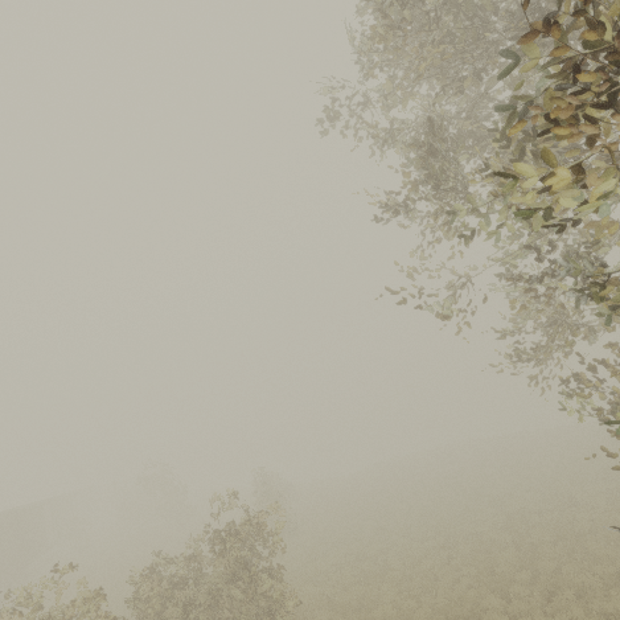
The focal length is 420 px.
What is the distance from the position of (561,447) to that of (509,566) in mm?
21845

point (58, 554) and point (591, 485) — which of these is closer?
point (591, 485)

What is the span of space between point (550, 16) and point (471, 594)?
45.9 ft

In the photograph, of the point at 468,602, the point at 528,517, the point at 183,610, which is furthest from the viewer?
the point at 528,517

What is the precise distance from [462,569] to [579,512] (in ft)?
20.4

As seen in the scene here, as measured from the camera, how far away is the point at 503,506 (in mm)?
21430

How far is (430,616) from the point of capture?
11.8 metres

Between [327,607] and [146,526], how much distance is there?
3323cm

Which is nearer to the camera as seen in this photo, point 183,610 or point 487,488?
point 183,610

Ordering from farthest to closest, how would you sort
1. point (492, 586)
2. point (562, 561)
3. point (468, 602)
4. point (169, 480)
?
point (169, 480) > point (562, 561) > point (492, 586) > point (468, 602)

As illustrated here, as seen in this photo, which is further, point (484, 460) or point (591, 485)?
point (484, 460)

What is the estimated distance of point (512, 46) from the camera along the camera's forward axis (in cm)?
610

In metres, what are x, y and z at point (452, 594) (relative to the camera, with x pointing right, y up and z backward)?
(4.33, -8.81, -12.78)

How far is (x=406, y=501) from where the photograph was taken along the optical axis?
26.6 metres

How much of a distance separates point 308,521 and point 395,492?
7697 millimetres

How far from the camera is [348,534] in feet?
71.5
